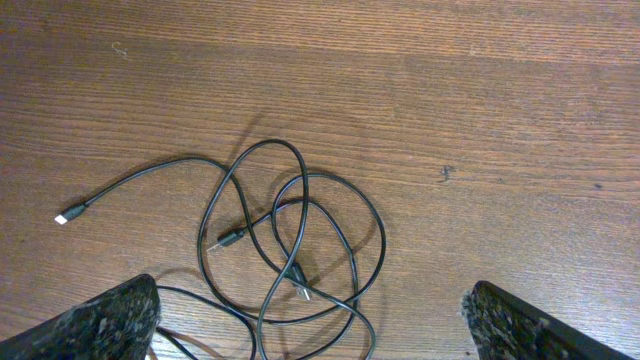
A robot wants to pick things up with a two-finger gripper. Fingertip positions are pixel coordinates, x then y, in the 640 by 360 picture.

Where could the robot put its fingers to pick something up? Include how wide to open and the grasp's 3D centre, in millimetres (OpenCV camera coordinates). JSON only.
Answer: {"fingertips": [[288, 223], [319, 229]], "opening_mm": 26, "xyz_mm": [-13, 36, 261]}

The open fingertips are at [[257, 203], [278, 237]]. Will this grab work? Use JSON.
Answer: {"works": false, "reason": "misses"}

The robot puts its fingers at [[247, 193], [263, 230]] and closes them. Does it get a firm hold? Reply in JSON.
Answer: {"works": false, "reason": "misses"}

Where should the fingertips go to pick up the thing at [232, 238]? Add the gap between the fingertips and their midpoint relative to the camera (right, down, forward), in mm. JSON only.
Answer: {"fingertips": [[225, 218], [242, 254]], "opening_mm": 33, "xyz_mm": [-72, 46, 268]}

